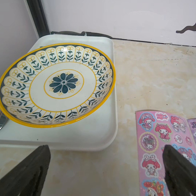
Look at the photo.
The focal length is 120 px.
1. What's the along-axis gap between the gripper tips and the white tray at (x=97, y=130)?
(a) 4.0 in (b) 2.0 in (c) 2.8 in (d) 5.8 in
c
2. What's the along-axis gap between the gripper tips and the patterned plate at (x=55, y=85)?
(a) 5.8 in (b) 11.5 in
a
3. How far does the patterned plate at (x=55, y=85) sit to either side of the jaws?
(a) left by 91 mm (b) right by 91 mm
a
